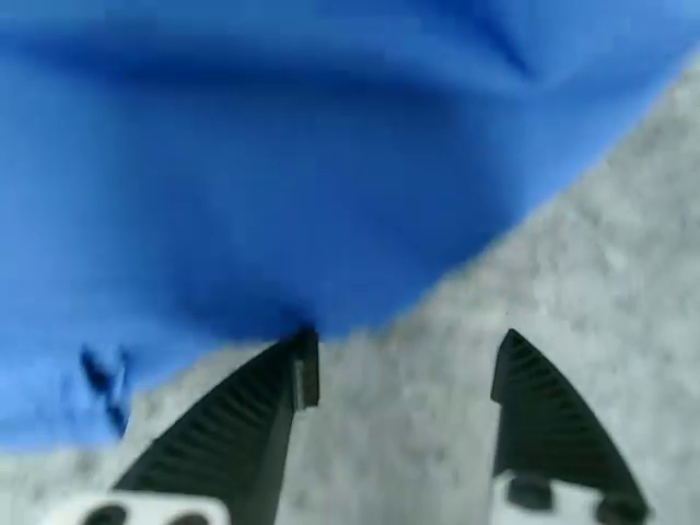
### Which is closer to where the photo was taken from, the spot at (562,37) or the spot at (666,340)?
spot at (562,37)

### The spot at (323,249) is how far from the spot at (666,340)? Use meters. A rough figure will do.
0.11

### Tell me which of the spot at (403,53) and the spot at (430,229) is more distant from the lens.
spot at (430,229)

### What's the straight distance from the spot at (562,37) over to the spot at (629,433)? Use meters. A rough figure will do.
0.13

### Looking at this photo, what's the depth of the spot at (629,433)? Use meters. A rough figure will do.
0.16

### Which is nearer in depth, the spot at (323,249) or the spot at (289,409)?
spot at (289,409)

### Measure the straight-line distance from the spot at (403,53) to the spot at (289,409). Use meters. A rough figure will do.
0.09

